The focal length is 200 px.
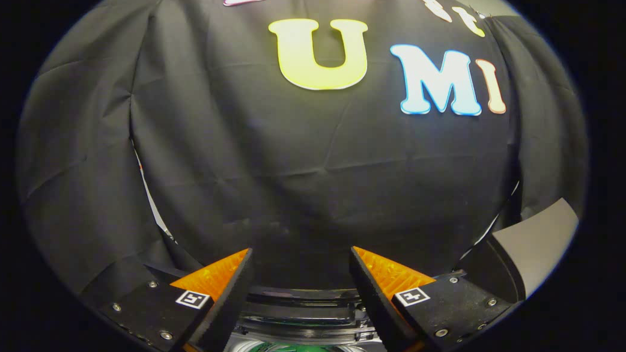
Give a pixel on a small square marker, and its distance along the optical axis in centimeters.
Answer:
(193, 299), 6.0 centimeters

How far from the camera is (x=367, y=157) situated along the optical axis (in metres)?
0.605

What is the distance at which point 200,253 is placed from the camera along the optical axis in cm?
59.3

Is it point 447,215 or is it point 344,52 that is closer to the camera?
point 344,52

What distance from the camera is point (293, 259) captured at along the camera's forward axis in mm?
691

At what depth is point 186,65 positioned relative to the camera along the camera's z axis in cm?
39.9

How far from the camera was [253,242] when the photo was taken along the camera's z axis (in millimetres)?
637

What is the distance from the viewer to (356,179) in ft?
2.044

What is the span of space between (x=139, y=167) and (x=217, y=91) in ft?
1.154

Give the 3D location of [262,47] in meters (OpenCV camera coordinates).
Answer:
(-0.149, -0.443, 0.456)

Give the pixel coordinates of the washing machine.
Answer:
(300, 312)

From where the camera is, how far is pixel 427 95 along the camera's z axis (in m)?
0.542

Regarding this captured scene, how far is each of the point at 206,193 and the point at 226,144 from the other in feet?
0.595

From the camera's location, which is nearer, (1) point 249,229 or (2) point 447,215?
(1) point 249,229

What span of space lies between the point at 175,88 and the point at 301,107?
0.385 m

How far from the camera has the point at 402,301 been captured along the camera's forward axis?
0.063m

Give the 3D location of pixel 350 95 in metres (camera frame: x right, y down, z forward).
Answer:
(0.116, -0.278, 0.545)

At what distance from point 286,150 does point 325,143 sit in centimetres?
11.8

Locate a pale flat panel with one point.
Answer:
[540,240]

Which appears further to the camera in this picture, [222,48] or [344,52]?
[344,52]
